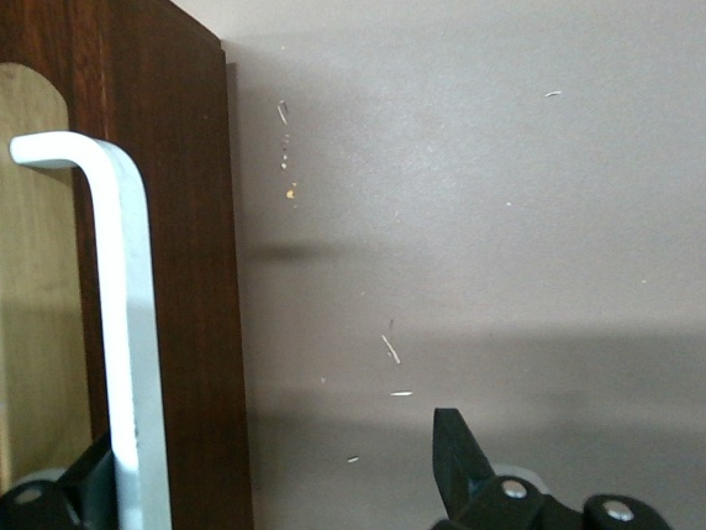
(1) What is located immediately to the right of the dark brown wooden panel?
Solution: A smooth grey surface with small bits of debris on it is immediately to the right of the panel.
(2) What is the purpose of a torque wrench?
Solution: A torque wrench is used to tighten a fastener to a specified torque.
(3) What's the offset between my fingertips and the white bar handle at pixel [130, 345], per axis of my own frame? (in cm)
Solution: 3.9 centimeters to the left, 3.9 centimeters up, 4.0 centimeters back
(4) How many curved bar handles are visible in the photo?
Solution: One handle.
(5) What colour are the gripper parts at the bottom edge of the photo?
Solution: The gripper parts are black.
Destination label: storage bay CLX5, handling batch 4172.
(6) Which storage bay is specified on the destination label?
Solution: The specified storage bay is CLX5.
